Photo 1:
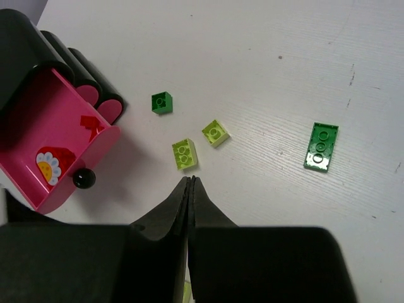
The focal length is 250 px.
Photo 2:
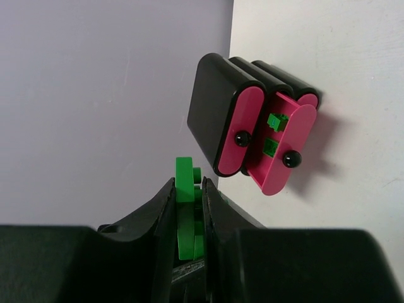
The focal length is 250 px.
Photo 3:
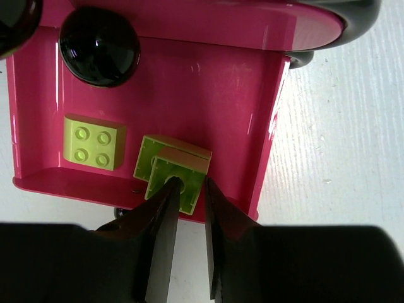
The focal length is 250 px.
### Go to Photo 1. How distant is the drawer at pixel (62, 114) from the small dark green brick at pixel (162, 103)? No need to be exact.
6 inches.

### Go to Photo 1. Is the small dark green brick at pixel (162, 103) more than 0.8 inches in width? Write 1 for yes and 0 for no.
1

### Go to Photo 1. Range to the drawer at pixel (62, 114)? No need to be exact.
15 inches.

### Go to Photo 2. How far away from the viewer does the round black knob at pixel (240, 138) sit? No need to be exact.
17 inches.

